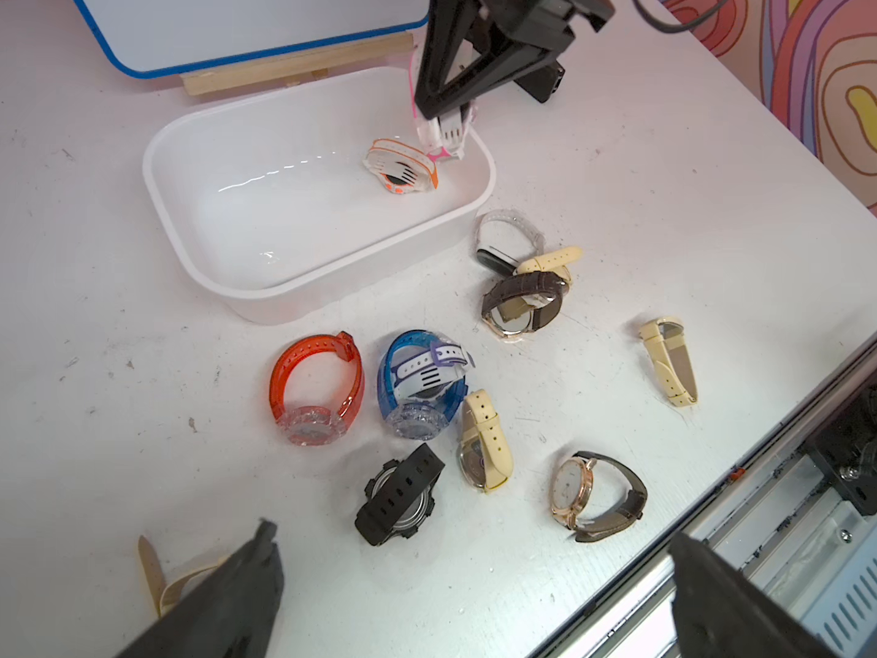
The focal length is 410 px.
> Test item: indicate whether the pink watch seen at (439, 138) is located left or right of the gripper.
left
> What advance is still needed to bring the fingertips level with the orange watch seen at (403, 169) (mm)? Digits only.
352
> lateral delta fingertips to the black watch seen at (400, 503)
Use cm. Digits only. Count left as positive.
4
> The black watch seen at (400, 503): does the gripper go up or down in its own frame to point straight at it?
down
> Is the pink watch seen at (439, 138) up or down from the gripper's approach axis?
up
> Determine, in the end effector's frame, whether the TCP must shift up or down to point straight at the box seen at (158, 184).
up
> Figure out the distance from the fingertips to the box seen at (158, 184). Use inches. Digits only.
13
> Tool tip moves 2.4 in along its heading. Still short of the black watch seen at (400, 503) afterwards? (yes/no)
Yes
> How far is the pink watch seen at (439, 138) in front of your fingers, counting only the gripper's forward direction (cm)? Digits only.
21
